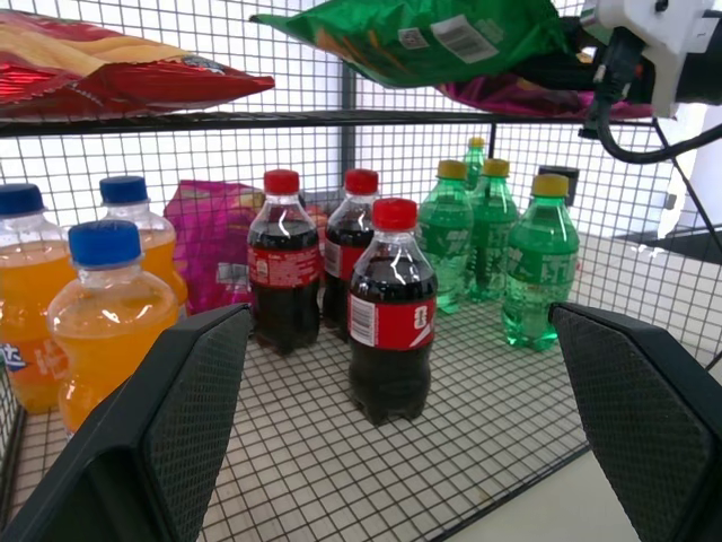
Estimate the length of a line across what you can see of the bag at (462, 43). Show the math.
Real span ≈ 15.7 cm
Edge pixels: (307, 43), (565, 43)
Span in pixels = 565 − 307 = 258 px
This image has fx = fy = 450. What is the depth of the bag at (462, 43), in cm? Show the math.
Depth = focal length × real span ÷ span in pixels = 450 × 15.7 ÷ 258 = 27.4 cm
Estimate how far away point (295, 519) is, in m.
0.24
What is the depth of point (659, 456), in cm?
6.7
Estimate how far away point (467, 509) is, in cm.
24.6
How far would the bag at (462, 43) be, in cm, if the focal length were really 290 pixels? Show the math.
Depth = focal length × real span ÷ span in pixels = 290 × 15.7 ÷ 258 = 17.6 cm
